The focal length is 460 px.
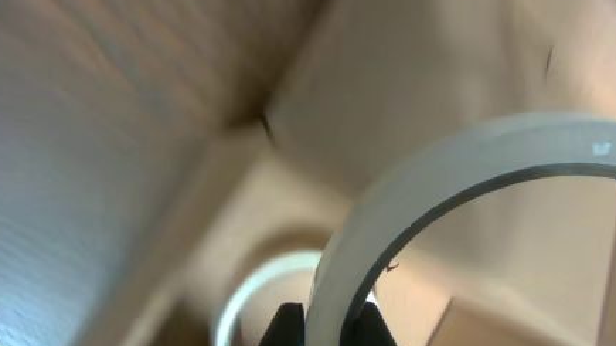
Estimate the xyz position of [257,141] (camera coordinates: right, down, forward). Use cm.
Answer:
(-2.7, -1.7, 24.9)

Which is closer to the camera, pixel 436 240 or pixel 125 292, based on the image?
pixel 125 292

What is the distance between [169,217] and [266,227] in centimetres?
5.2

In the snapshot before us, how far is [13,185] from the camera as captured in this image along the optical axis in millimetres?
210

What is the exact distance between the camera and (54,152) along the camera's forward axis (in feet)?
0.706

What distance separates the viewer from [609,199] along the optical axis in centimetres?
34.9

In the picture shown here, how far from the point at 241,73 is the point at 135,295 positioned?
0.125 meters

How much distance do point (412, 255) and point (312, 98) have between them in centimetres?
11.8

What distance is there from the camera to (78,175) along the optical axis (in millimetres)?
219

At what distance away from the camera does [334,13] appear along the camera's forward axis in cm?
25.9

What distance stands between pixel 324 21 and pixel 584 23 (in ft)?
0.692

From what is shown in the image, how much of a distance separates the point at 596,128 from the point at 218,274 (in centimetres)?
19.7

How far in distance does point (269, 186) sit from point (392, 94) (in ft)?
0.308

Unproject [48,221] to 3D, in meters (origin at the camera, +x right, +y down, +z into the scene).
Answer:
(-0.120, 0.023, 0.216)

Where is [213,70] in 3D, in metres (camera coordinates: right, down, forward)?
(-0.049, -0.053, 0.238)

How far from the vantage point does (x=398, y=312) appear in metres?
0.288

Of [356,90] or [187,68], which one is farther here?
[356,90]

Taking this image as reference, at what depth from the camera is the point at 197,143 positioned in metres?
0.238

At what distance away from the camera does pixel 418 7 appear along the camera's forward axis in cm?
27.9

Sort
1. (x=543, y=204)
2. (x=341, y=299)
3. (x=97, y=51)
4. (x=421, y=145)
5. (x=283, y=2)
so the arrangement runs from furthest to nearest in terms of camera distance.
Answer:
(x=543, y=204) → (x=421, y=145) → (x=283, y=2) → (x=97, y=51) → (x=341, y=299)

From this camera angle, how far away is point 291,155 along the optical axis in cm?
25.6

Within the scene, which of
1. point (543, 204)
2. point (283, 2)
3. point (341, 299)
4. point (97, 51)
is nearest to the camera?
point (341, 299)

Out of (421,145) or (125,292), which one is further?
(421,145)
